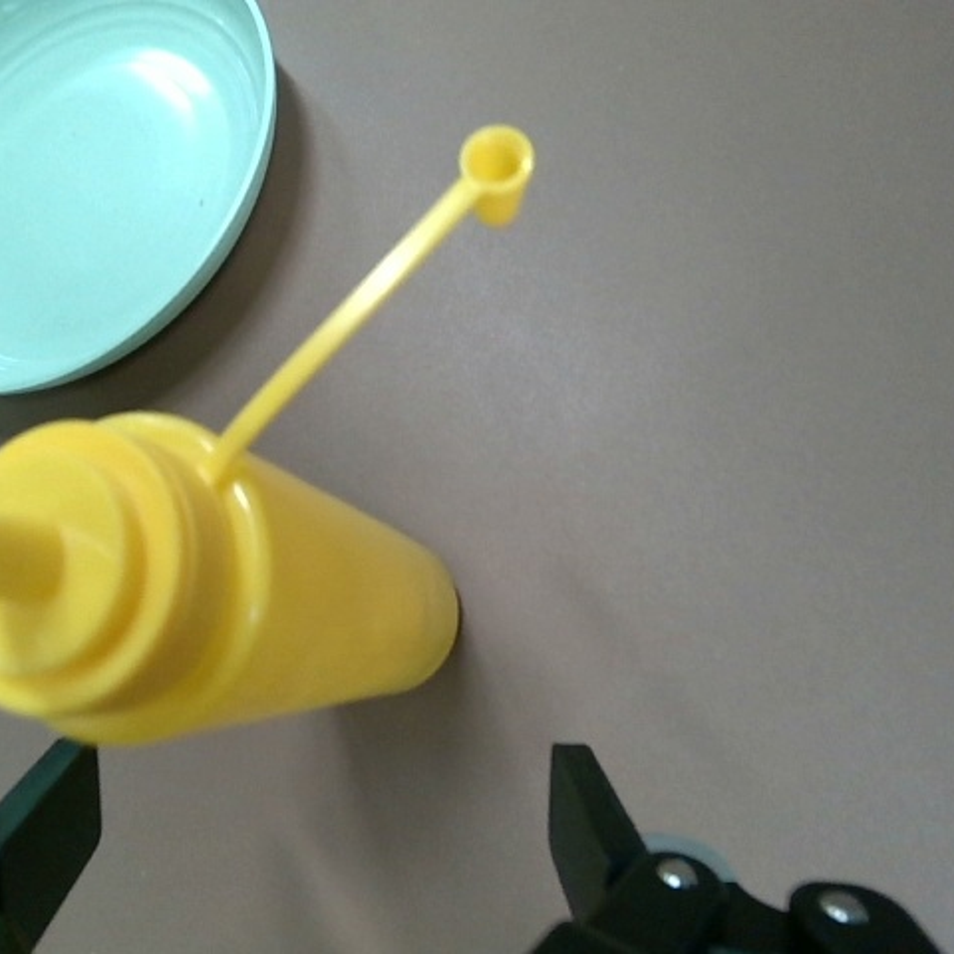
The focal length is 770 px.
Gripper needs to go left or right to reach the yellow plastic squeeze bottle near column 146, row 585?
Left for the yellow plastic squeeze bottle near column 146, row 585.

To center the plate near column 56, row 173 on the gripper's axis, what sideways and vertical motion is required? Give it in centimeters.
Move 12.4 centimeters left and 16.9 centimeters up.

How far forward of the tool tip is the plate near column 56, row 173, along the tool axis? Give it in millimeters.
It's 177 millimeters.

